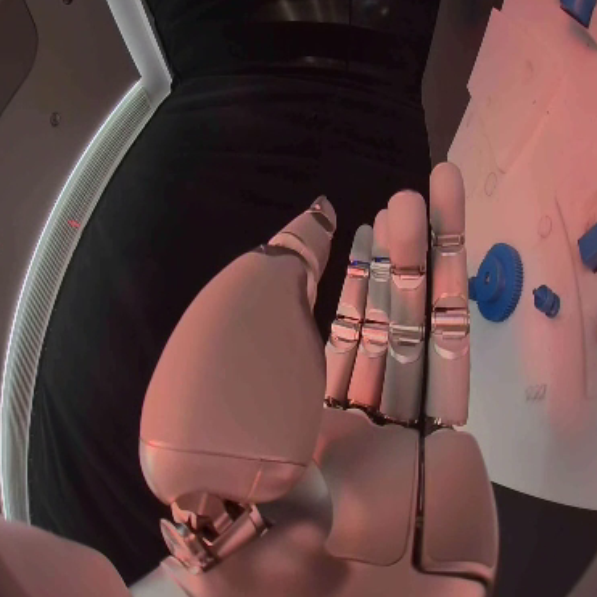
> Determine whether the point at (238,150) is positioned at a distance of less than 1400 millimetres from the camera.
Yes.
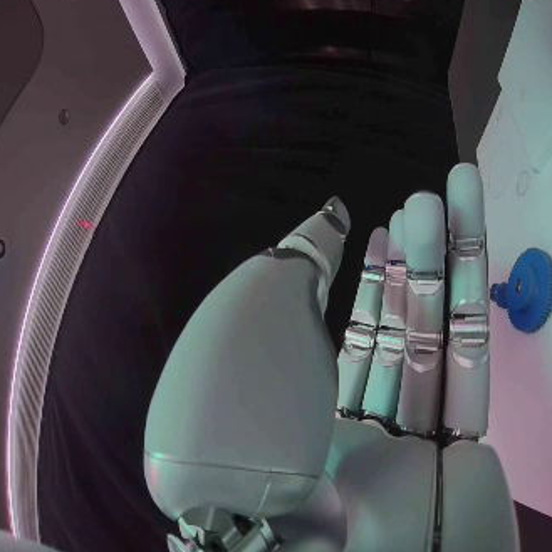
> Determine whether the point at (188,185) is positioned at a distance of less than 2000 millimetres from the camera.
Yes.
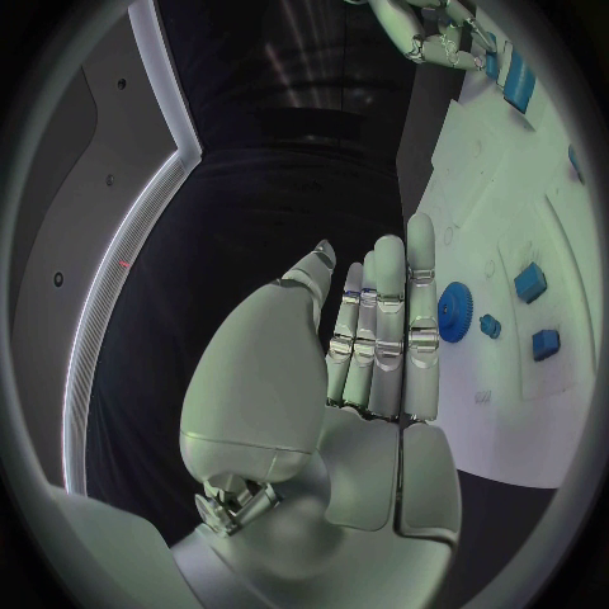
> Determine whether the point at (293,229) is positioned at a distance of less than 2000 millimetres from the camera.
Yes.
